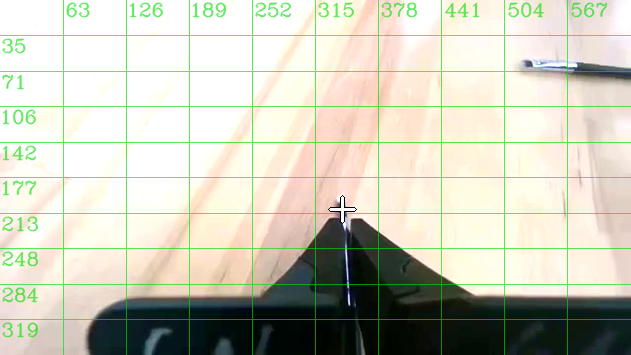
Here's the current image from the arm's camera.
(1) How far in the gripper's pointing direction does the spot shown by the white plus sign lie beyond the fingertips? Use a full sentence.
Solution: Along the tool axis, the spot shown by the white plus sign sits beyond the tool tip by 0.7 cm.
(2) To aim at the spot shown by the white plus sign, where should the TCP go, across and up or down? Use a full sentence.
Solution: Depth aside, aligning with the spot shown by the white plus sign needs a move of 0.1 cm to the left and 0.7 cm up.
